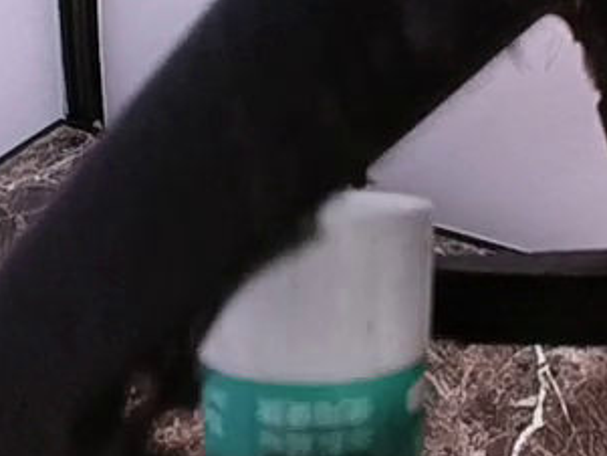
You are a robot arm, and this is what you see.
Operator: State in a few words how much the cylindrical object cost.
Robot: Can't tell from the photo.
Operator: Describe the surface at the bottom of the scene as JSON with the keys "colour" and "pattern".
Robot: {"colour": "brown", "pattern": "mottled, with pale streaks"}
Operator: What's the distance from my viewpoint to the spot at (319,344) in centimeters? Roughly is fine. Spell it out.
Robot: Six centimetres.
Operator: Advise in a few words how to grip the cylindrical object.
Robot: Grip its sides gently, keeping it upright.
